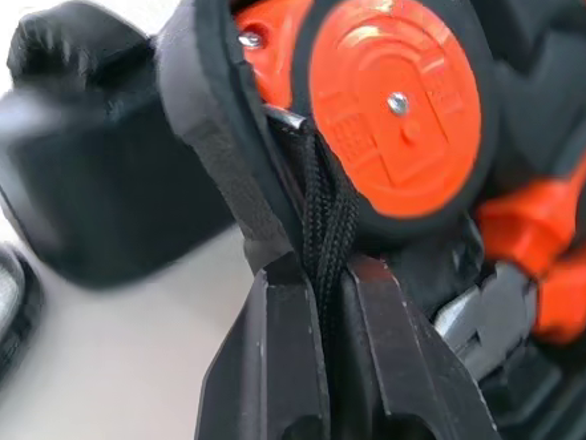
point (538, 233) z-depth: 5.3 inches
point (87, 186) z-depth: 10.8 inches
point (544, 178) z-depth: 5.4 inches
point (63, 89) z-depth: 11.0 inches
